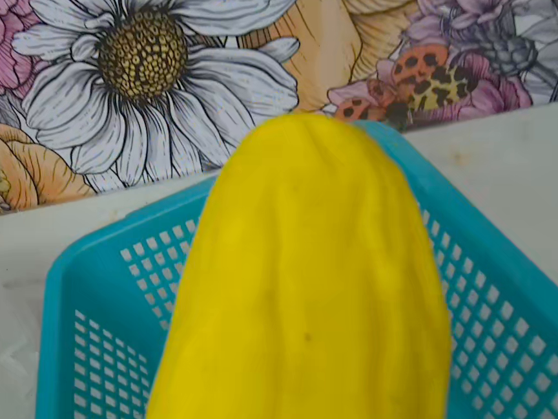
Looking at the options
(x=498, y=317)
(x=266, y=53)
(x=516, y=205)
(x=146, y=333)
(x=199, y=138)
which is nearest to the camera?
(x=498, y=317)

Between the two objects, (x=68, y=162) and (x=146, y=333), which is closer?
(x=146, y=333)

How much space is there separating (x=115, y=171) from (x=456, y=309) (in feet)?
1.475

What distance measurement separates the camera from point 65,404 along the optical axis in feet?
0.722

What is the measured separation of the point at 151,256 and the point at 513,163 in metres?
0.333

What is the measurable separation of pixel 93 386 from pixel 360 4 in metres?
0.388

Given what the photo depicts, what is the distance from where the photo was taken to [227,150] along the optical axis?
1.791 feet

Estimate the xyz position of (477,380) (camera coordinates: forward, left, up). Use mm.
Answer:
(258, -118, -96)

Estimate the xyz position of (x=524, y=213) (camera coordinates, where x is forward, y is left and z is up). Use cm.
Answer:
(37.7, -20.3, -0.6)

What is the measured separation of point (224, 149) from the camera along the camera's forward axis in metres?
0.545

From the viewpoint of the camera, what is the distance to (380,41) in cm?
46.4

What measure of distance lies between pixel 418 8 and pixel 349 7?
6.4 cm

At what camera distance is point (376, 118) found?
518mm

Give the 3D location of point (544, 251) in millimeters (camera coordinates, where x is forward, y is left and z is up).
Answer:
(349, -204, -32)

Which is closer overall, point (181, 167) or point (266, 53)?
point (266, 53)

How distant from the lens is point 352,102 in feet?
1.661

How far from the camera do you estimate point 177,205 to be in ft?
1.039

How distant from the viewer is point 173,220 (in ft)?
1.049

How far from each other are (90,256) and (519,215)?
0.346 meters

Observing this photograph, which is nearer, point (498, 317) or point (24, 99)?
point (498, 317)

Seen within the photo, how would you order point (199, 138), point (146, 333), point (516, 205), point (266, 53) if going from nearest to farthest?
point (146, 333), point (516, 205), point (266, 53), point (199, 138)

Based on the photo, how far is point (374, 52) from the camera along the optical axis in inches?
18.50

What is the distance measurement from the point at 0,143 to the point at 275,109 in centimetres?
34.8
